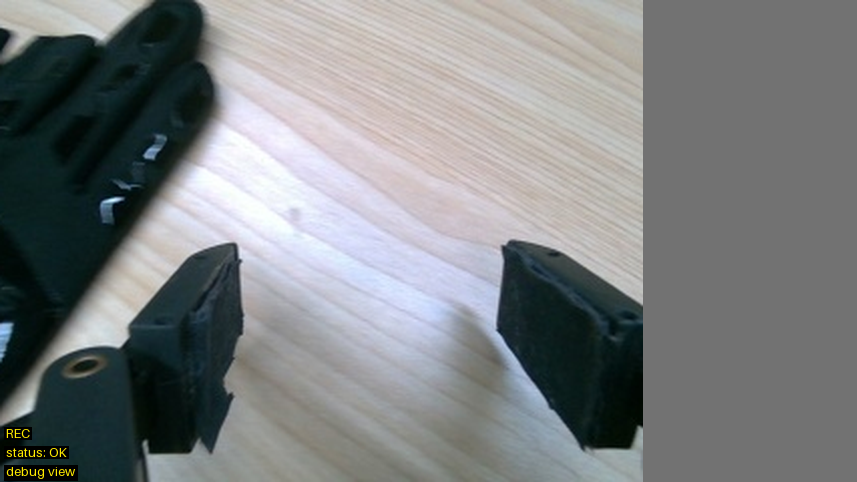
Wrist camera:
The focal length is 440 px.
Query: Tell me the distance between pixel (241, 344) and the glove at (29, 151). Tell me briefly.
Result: The 3D distance between pixel (241, 344) and the glove at (29, 151) comes to 8.3 centimeters.
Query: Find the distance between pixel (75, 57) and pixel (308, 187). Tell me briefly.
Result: The distance of pixel (75, 57) from pixel (308, 187) is about 8.7 centimeters.
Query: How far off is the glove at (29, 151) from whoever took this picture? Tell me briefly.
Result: The glove at (29, 151) sits 12.6 centimeters from the camera.
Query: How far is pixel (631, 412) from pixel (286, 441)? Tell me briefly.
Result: The segment joining pixel (631, 412) and pixel (286, 441) has a length of 6.9 centimeters.
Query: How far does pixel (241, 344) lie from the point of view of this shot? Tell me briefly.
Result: The distance from the camera to pixel (241, 344) is 11.1 centimeters.
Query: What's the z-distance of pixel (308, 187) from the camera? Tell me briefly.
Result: The camera is separated from pixel (308, 187) by 13.3 centimeters.
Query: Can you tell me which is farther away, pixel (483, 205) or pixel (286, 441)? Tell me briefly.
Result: Of the two, pixel (483, 205) and pixel (286, 441), the farther is pixel (483, 205).
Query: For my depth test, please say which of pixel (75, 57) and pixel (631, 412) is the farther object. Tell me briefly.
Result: Seen from the camera, of pixel (75, 57) and pixel (631, 412) the further one is pixel (75, 57).
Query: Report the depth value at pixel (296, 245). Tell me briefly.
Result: Pixel (296, 245) is at a depth of 12.4 centimeters.
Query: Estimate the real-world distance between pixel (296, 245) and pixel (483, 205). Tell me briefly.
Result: The direct distance between pixel (296, 245) and pixel (483, 205) works out to 5.7 centimeters.
